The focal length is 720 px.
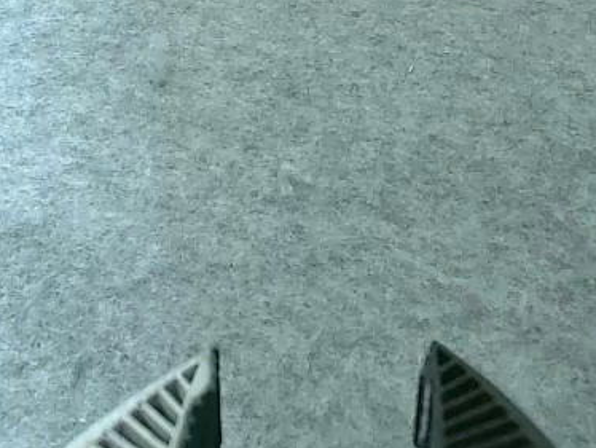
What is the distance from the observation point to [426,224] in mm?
250

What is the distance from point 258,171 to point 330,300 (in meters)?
0.059

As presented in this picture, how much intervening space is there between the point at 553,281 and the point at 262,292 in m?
0.097

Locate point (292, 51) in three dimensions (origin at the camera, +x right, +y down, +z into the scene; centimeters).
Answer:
(-0.2, -7.1, 30.0)

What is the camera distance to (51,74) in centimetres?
29.3

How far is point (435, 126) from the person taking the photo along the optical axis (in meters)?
0.276

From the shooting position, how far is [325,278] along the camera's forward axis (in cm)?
23.8

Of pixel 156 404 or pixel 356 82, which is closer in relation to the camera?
pixel 156 404

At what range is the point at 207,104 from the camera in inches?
11.15

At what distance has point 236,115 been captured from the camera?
28.0cm

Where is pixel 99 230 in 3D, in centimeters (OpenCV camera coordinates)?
(-6.9, 0.2, 25.0)

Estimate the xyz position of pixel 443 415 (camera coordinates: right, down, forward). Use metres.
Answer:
(0.023, 0.031, 0.114)

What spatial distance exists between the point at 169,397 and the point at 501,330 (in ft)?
0.471

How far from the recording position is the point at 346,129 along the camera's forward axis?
275 mm

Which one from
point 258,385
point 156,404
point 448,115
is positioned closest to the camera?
point 156,404

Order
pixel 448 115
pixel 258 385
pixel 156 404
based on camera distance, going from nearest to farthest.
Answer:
pixel 156 404
pixel 258 385
pixel 448 115

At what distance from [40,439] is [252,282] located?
7.9 centimetres

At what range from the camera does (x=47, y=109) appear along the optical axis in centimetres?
28.2

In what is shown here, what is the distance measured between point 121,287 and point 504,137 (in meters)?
0.150

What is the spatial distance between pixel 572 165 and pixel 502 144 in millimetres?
26

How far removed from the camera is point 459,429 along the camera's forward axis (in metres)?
0.109

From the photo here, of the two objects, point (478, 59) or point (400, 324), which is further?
point (478, 59)

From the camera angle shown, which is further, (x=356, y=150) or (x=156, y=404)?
(x=356, y=150)
